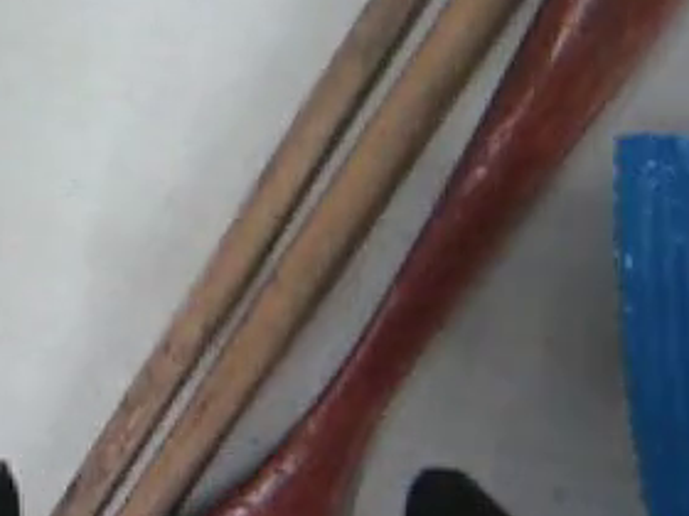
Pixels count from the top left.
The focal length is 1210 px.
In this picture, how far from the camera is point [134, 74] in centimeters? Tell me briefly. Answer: Depth: 16.6 centimetres.
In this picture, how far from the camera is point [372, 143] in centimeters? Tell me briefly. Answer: Depth: 16.1 centimetres.
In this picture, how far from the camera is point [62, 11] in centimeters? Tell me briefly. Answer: Depth: 16.5 centimetres.
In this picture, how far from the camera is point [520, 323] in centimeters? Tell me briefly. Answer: Depth: 16.7 centimetres.
